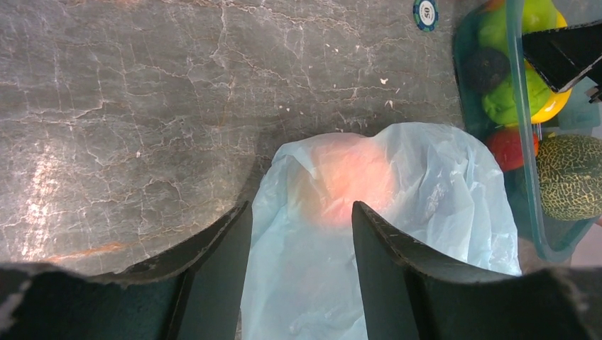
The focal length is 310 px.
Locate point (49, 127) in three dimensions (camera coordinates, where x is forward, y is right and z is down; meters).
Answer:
(0.184, -0.155, -0.027)

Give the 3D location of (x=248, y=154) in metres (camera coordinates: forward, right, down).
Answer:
(0.250, -0.047, -0.014)

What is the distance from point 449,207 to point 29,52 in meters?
0.286

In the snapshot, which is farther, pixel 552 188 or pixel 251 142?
pixel 552 188

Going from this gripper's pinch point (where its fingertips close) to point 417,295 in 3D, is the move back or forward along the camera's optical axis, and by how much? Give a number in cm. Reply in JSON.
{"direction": "back", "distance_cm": 8.4}

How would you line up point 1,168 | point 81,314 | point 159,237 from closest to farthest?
point 81,314, point 1,168, point 159,237

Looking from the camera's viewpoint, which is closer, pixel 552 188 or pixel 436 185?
pixel 436 185

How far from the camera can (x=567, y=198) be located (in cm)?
39.1

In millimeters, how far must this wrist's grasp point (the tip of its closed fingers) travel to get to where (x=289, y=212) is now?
96

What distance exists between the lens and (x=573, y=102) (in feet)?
1.510

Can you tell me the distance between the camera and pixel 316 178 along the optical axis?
0.708 ft

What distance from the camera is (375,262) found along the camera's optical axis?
4.06 inches

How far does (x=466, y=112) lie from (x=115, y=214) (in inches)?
15.87

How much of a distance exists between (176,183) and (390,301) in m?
0.183

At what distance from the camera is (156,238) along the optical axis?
21.9cm

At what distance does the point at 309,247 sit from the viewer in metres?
0.241

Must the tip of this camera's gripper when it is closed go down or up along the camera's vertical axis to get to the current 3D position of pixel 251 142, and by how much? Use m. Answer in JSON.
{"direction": "up", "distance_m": 0.042}

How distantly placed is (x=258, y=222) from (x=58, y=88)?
0.153 m

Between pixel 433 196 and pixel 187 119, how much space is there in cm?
19.3

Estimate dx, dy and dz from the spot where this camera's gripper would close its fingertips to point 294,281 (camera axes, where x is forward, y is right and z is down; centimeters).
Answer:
(8.1, -0.6, 6.5)

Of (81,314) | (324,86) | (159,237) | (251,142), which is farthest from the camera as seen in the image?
(324,86)

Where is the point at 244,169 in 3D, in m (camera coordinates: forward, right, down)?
(0.250, -0.050, -0.002)

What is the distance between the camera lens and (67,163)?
0.189m

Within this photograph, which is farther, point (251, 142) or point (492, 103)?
point (492, 103)

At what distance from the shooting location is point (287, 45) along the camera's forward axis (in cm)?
26.0

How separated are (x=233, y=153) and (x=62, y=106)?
112 millimetres

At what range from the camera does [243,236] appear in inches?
5.02
